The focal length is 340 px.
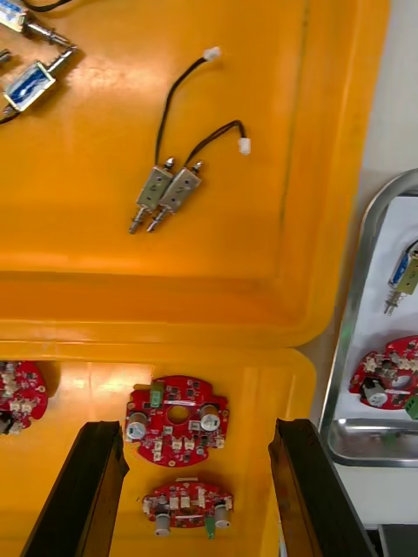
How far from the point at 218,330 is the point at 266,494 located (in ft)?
0.530

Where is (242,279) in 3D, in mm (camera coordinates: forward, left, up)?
(266, -32, -7)

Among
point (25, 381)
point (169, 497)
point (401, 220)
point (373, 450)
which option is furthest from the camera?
point (169, 497)

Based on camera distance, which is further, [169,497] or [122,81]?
[169,497]

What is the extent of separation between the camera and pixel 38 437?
31.6 cm

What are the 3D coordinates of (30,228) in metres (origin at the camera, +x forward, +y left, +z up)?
(0.249, 0.125, 0.031)

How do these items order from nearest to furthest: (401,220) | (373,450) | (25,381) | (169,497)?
1. (401,220)
2. (25,381)
3. (373,450)
4. (169,497)

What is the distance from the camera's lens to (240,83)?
0.723 feet

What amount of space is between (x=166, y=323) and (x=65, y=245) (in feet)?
0.346

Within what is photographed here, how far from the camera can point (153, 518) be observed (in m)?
0.355

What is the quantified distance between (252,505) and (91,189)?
31.0 centimetres

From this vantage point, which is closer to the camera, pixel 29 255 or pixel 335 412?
pixel 29 255

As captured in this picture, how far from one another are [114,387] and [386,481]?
299 millimetres

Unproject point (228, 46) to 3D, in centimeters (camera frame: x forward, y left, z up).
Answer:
(21.3, -1.8, 14.1)

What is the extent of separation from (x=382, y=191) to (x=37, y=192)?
23.4 cm

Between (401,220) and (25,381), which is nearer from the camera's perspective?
(401,220)

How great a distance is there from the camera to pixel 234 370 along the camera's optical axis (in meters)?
0.297

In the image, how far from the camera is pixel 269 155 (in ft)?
0.775

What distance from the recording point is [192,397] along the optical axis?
301mm

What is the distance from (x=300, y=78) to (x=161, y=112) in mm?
93

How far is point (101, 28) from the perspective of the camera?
0.680 ft

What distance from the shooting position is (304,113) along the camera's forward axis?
8.71 inches

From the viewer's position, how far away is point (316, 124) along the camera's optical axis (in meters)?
0.199
